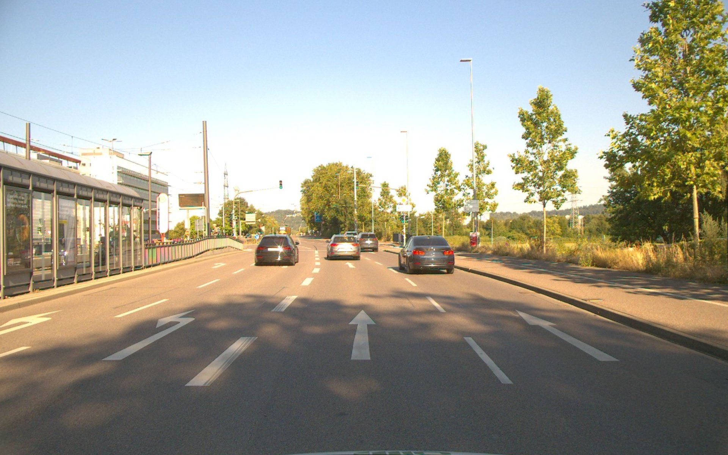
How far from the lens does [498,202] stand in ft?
148

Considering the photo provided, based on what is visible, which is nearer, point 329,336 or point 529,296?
point 329,336

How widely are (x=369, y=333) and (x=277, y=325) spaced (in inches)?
68.4

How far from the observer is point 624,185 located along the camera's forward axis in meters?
19.7

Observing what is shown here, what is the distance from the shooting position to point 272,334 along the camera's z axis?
31.0ft

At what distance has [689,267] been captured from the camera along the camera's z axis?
1624cm

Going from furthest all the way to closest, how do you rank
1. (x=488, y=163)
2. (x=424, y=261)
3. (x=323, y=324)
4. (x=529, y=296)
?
(x=488, y=163), (x=424, y=261), (x=529, y=296), (x=323, y=324)

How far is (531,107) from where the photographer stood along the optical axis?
1209 inches

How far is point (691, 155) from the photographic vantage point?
17562 mm

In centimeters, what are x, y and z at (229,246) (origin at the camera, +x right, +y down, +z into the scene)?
(-1122, 171, 4897)

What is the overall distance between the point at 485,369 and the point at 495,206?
3859 centimetres

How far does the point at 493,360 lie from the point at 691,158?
12.9 m

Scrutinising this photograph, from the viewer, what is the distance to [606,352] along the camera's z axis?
26.1ft

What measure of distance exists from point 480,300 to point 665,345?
19.3 ft

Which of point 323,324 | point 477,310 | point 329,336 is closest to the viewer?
point 329,336

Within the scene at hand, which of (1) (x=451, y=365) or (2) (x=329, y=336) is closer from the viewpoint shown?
(1) (x=451, y=365)

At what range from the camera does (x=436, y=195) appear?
56300 millimetres

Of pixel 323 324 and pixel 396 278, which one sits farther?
pixel 396 278

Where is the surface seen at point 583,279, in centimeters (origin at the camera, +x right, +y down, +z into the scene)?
(604, 151, 1730)

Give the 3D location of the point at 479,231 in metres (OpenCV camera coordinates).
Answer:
(7.30, 0.47, 40.61)

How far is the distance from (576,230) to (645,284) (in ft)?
112

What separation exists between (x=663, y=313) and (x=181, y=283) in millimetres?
13641

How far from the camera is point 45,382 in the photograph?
6451 millimetres
